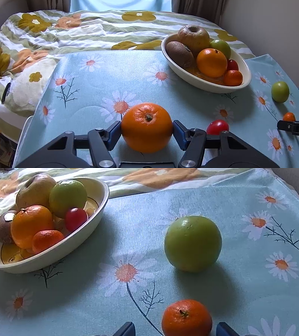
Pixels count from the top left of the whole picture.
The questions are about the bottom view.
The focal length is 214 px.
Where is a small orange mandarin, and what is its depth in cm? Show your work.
Position in the image: (186, 323)
Edge pixels: (164, 335), (209, 313)
Size in pixels = sqrt((209 - 164)**2 + (335 - 313)**2) = 50 px
True size ~ 3.5 cm
Depth = focal length * true size / size in pixels = 214 * 3.5 / 50 = 15.0 cm
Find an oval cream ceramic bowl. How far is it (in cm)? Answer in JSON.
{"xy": [85, 228], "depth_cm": 20.8}
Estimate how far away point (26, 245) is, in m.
0.207
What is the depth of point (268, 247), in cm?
22.2
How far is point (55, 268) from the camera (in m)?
0.214
